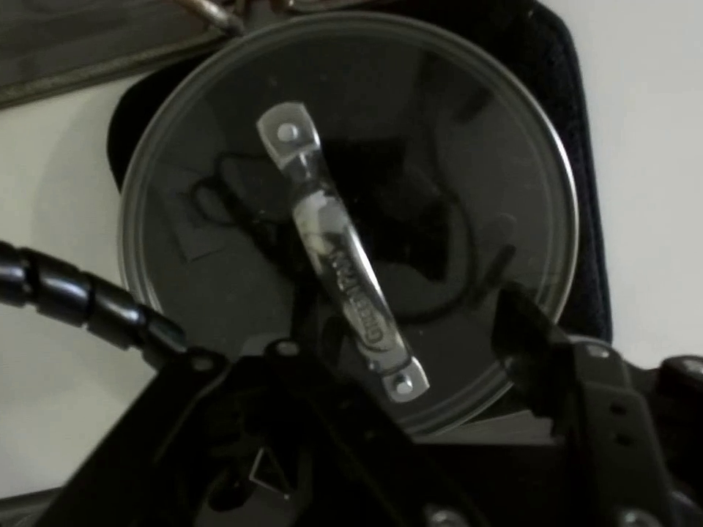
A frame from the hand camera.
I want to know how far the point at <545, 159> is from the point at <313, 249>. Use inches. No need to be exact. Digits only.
4
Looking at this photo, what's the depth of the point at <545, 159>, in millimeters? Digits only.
200
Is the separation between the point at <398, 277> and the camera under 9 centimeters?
No.
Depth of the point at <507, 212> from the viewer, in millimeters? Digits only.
204
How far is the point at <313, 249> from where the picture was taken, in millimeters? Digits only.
171
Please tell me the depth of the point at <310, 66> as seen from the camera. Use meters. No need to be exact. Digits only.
0.19
